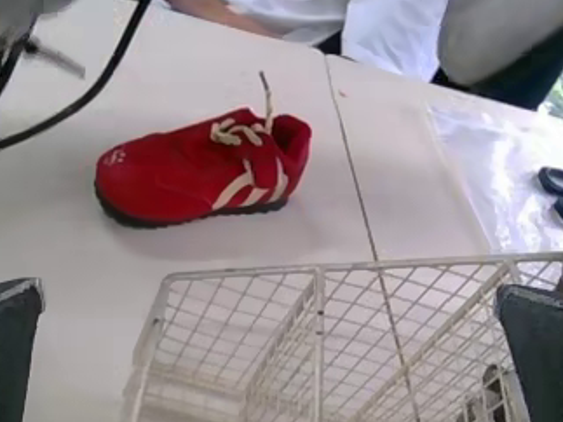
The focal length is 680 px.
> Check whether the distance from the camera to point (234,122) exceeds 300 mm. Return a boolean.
true
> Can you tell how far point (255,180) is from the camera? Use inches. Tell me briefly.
The distance from the camera to point (255,180) is 18.0 in.
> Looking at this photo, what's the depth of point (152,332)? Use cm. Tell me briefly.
The estimated depth of point (152,332) from the camera is 31.1 cm.
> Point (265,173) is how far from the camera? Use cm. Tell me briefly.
In camera coordinates, point (265,173) has a depth of 45.8 cm.
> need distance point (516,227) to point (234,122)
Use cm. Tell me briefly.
Point (234,122) lies at a distance from point (516,227) of about 27.5 cm.
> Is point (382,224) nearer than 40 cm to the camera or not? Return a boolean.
false
